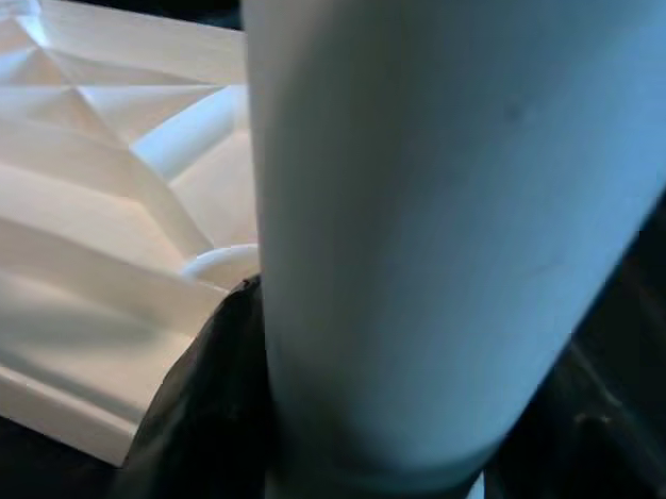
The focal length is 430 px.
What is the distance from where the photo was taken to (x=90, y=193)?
8.31 inches

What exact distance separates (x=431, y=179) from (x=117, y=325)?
14.7 cm

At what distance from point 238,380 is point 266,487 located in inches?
0.95

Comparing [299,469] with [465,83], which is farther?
[299,469]

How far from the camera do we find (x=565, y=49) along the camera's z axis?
1.41 inches

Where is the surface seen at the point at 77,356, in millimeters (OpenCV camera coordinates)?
(-84, 35, 141)

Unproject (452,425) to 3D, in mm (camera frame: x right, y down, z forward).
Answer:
(15, 22, 53)

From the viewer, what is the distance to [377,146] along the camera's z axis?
4.2 centimetres

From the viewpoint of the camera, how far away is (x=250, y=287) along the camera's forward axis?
0.251 feet

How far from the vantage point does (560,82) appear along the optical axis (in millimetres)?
37

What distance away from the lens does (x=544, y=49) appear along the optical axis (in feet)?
0.12

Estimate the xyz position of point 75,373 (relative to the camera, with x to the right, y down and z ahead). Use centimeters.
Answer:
(-8.0, 3.9, 13.3)

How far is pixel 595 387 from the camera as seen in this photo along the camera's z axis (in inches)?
2.31

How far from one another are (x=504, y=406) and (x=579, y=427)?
10mm

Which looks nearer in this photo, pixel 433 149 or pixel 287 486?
pixel 433 149

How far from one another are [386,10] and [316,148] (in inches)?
0.58

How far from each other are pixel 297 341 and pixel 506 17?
4.0 centimetres

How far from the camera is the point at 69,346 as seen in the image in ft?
0.47

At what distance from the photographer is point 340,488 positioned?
61 mm

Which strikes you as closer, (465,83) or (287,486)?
(465,83)

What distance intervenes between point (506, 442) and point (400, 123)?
0.160 feet
